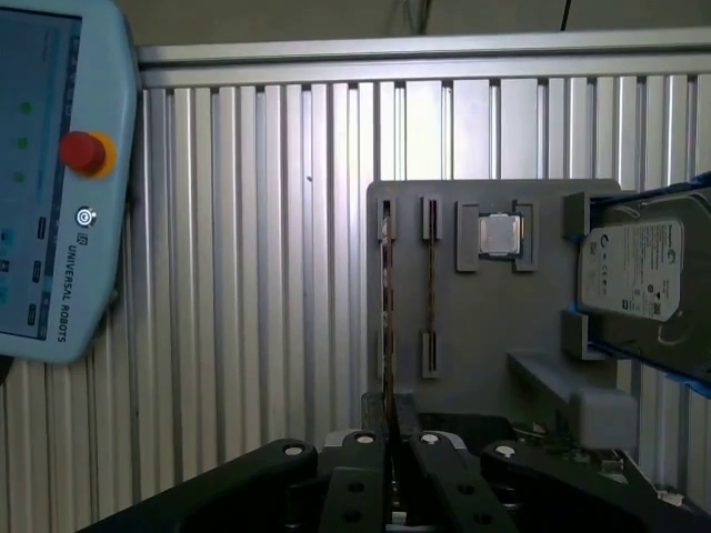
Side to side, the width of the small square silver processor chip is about 0.033 m.
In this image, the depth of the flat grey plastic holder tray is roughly 0.363 m.
